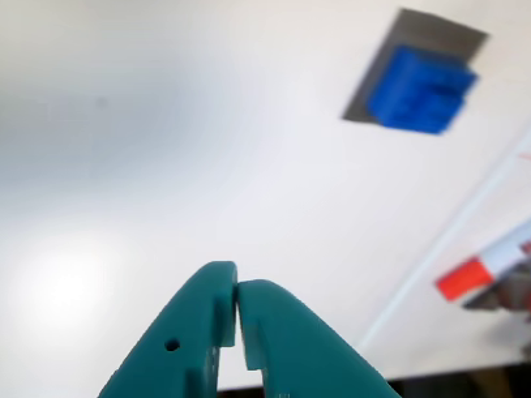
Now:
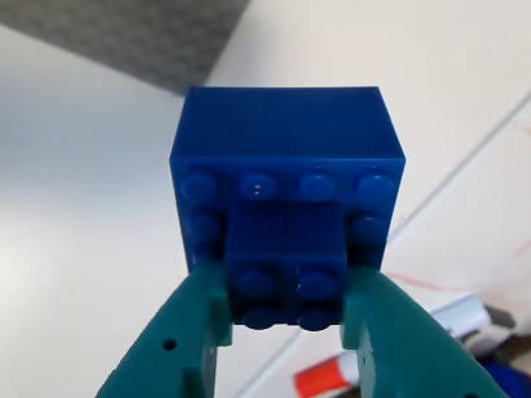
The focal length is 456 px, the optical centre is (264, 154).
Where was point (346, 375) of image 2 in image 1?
[490, 269]
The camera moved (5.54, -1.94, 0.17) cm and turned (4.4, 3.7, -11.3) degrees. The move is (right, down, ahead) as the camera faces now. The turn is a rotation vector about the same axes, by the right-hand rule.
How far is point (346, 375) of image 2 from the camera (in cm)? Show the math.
In image 1: (490, 269)
Lens distortion: small
Without the rotation = (490, 269) rotated by (-4.4, -3.7, 11.3) degrees = (430, 343)
Shift in x = 430 - 346 = 84 px
Pixels from centre = 430 - 264 = 166 px
Depth = (focal length * move right - pixels from centre * move ahead) / shift = (456 * 5.54 - 166 * 0.17) / 84 = (2526.24 - 28.22) / 84 = 2498.02 / 84 = 29.7 cm
